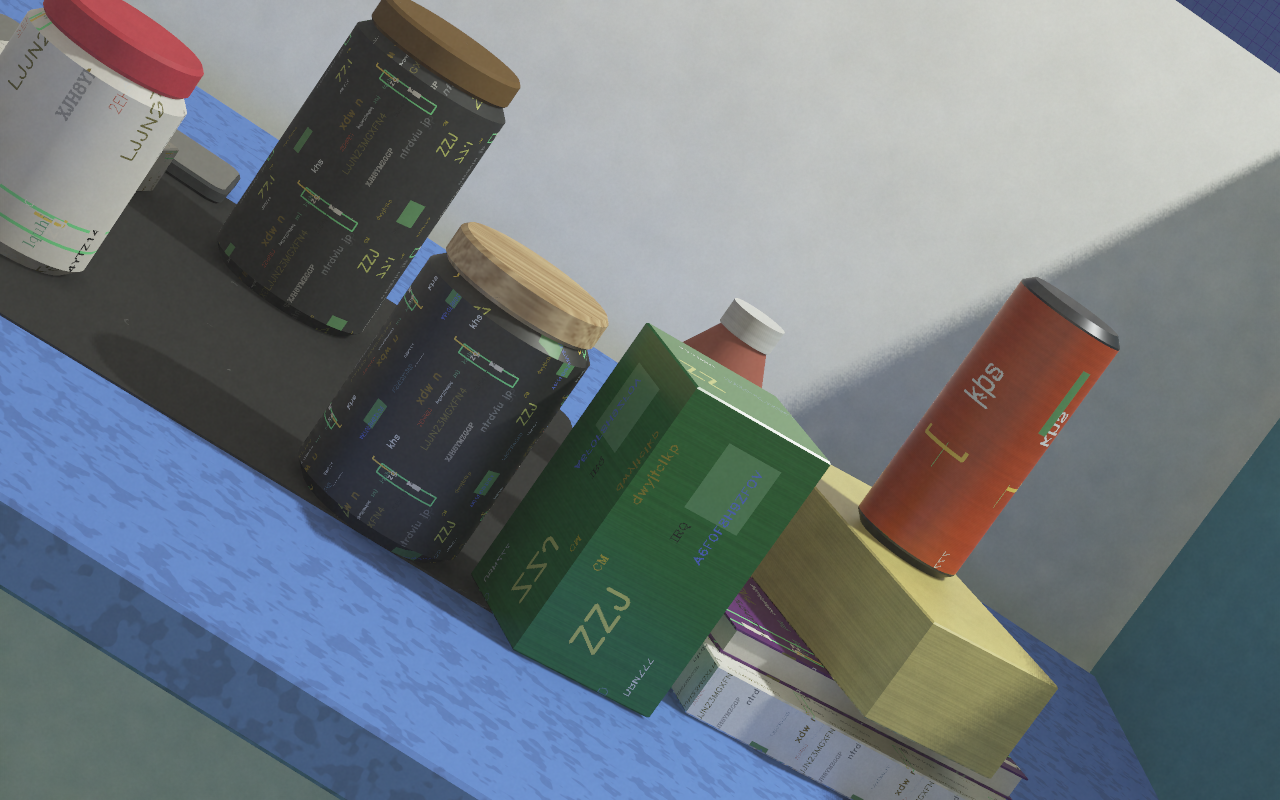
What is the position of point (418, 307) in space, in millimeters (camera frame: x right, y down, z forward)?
(-88, -37, 1317)

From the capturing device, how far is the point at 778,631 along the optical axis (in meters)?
1.441

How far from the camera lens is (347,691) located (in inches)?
45.30

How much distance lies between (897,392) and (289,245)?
0.564 metres

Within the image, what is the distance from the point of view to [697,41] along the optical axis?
195.9 cm

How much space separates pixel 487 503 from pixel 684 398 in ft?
0.332

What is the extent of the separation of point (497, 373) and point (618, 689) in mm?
139

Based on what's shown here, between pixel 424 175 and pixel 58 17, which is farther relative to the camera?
pixel 424 175

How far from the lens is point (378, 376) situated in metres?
1.320

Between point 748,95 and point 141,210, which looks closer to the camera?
point 141,210

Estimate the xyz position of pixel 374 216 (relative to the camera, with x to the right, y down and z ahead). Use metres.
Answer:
(-0.125, -0.086, 1.556)

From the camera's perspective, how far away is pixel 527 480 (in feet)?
5.165

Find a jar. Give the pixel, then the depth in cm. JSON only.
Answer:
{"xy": [452, 395], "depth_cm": 130.7}

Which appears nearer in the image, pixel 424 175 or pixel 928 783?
pixel 928 783

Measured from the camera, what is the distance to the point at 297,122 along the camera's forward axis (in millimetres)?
1571

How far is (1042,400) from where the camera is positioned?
1.447m

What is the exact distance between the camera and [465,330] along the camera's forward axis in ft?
4.276

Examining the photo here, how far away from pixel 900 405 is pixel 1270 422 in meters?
0.228
